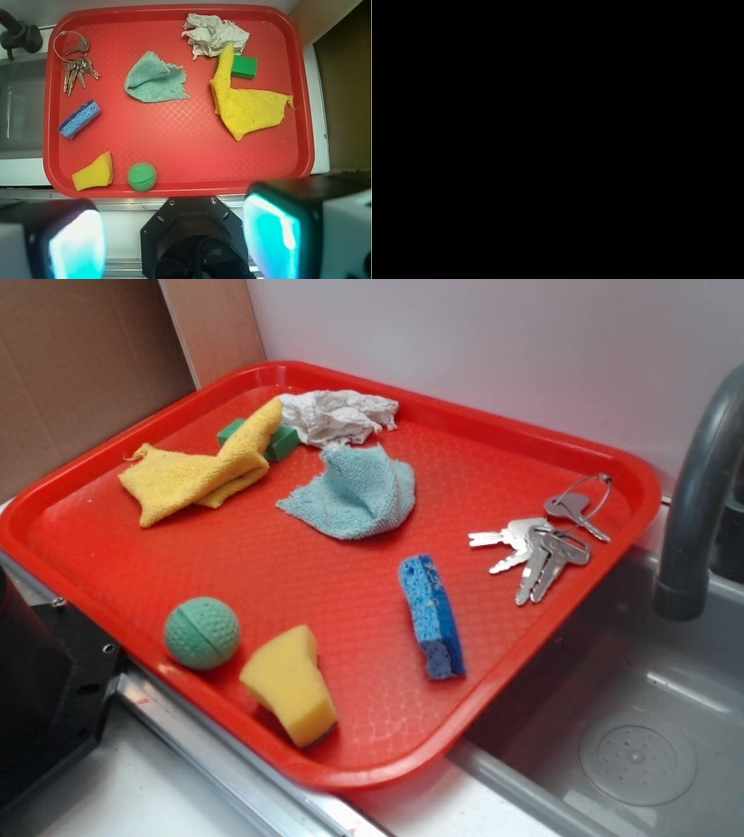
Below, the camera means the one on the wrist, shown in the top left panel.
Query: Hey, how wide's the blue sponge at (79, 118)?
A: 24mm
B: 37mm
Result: A
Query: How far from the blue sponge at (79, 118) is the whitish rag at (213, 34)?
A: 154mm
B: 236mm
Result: B
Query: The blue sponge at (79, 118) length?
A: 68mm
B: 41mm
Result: A
